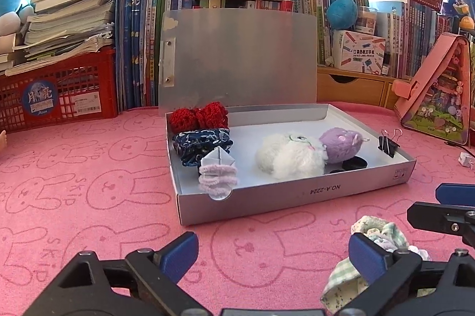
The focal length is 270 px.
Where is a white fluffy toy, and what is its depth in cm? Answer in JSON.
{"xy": [289, 156], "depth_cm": 29.2}
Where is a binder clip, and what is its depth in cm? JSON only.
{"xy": [388, 145], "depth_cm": 36.1}
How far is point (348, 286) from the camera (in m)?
0.154
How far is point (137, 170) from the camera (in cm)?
30.0
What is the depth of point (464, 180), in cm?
36.8
